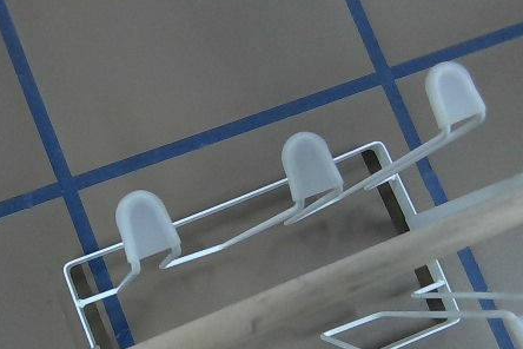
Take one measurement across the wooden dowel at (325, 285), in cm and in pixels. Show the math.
True size: about 1.3 cm
Opposite edges: (318, 268), (333, 302)
Size in the image = sqrt((333 - 318)^2 + (302 - 268)^2) = 37 px
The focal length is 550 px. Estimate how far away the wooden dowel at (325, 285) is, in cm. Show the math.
Distance from the camera = focal length * true size / size in the image = 550 * 1.3 / 37 = 19.3 cm
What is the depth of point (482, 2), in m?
0.40
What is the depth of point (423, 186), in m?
0.38
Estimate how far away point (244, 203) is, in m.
0.37
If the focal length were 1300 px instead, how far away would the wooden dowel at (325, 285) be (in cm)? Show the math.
Distance from the camera = focal length * true size / size in the image = 1300 * 1.3 / 37 = 45.7 cm
